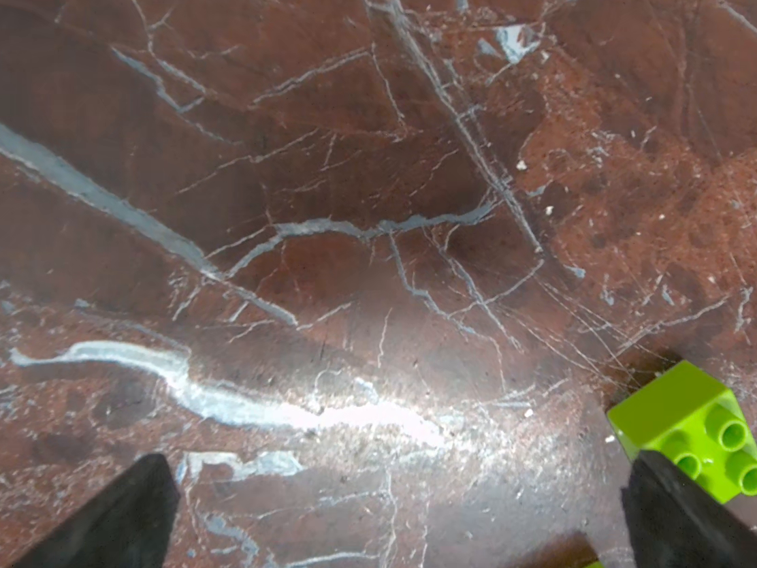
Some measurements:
[request] Exercise: find the lateral displacement from the fingertips to the short green brick near (689, 434). In m, please. Return JSON. Positive means right.
[reply] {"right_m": 0.08}
